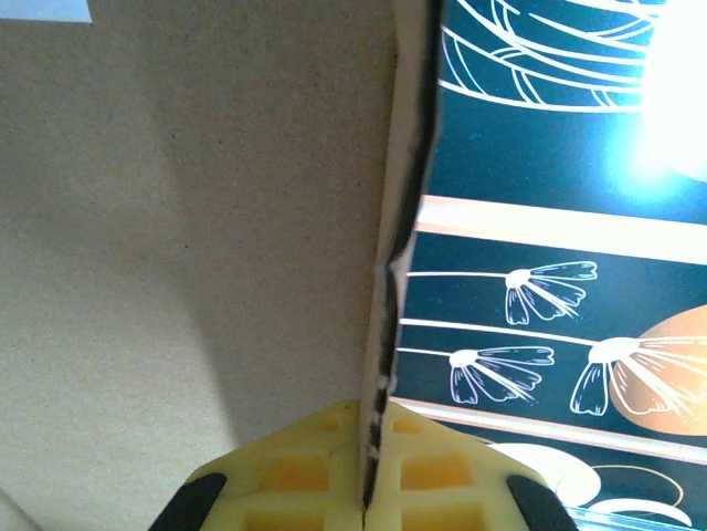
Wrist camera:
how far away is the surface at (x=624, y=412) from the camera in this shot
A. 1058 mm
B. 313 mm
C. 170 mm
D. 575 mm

D.

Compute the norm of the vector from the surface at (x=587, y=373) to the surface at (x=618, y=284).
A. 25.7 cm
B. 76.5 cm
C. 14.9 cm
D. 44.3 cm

C.

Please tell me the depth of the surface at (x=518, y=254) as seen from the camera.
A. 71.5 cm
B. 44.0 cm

B.

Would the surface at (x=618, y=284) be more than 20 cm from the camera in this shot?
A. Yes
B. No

A.

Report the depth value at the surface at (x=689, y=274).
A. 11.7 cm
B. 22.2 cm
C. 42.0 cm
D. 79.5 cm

C.

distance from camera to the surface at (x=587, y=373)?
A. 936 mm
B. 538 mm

B.

